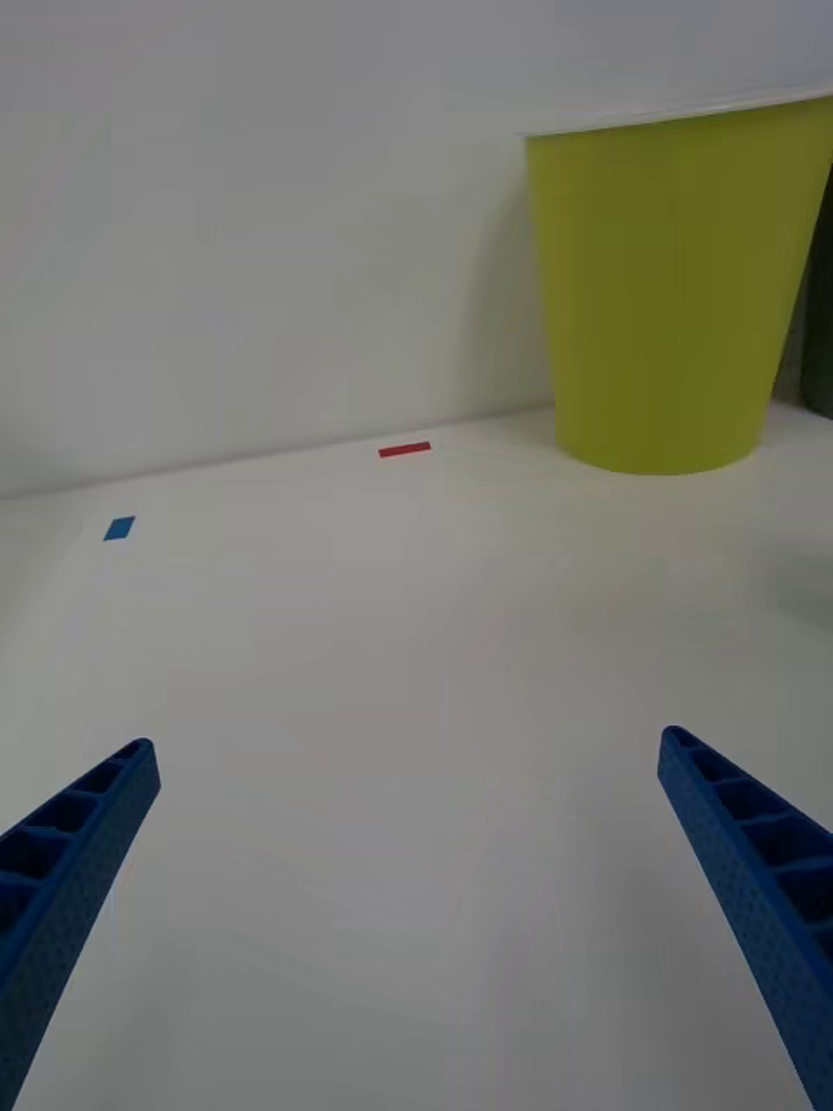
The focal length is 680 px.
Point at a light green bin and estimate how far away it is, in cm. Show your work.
Location: (669, 290)
Edge pixels: (678, 120), (715, 466)
Size in pixels = √((715 - 678)² + (466 - 120)²) = 348 px
Physical size ≈ 22.8 cm
Depth = focal length · physical size / size in pixels = 680 · 22.8 / 348 = 44.6 cm
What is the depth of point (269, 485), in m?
0.577
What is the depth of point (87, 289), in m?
0.548
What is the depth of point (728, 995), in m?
0.198
